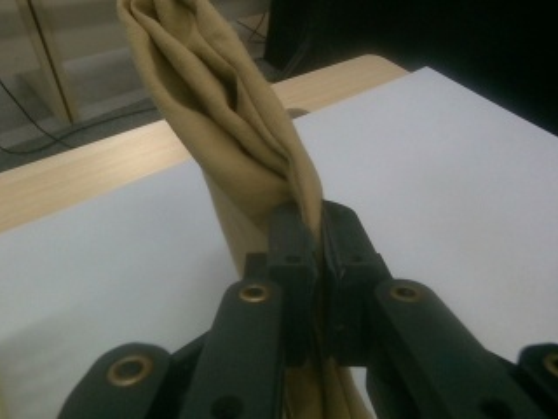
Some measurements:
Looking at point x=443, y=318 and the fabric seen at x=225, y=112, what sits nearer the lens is point x=443, y=318.
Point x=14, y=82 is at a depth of 142.3 cm.
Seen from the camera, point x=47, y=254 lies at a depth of 29.3 cm.
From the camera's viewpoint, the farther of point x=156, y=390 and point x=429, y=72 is point x=429, y=72.
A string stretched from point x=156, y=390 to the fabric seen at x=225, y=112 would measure 8.1 cm.
